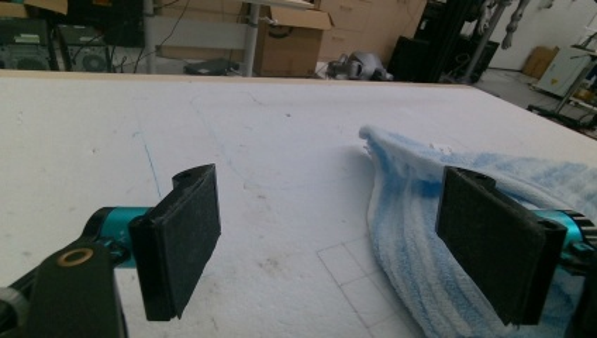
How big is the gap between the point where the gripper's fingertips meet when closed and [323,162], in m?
0.153

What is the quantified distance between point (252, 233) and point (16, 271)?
10.8cm

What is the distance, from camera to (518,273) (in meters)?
0.069

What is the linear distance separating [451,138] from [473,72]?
3622 millimetres

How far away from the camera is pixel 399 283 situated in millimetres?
170

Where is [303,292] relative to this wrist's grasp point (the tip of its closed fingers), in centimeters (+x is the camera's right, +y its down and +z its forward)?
(-0.7, 5.5, 4.1)

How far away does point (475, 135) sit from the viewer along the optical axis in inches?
15.95

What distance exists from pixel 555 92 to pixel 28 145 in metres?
4.400

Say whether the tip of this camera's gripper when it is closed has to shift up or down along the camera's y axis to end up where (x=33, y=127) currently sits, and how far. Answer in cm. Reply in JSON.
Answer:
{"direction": "up", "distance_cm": 3.8}

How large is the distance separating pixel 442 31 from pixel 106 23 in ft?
7.059

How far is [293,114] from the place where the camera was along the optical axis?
336mm

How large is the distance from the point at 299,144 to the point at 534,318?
229 mm

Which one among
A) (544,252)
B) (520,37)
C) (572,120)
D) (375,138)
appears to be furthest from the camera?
(520,37)

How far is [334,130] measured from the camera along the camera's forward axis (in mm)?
326

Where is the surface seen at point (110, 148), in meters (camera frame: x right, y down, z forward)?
(-0.137, -0.015, 0.222)

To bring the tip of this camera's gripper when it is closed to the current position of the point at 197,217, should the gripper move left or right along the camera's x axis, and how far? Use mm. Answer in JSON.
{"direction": "left", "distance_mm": 36}

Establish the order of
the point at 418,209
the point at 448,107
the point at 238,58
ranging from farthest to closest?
the point at 238,58, the point at 448,107, the point at 418,209

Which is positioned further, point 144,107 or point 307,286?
point 144,107

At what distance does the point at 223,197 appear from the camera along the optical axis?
20.2cm

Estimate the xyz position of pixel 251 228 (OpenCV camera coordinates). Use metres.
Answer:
(-0.029, 0.036, 0.184)

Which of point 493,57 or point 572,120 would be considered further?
point 493,57

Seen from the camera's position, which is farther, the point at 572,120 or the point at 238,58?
the point at 572,120

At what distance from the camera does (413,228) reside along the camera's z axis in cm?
20.1

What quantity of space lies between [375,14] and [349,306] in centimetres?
311.2

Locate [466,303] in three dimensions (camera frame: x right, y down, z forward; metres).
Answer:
(0.088, 0.070, 0.158)

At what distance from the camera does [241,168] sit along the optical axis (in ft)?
0.766

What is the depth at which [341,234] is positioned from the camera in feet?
0.643
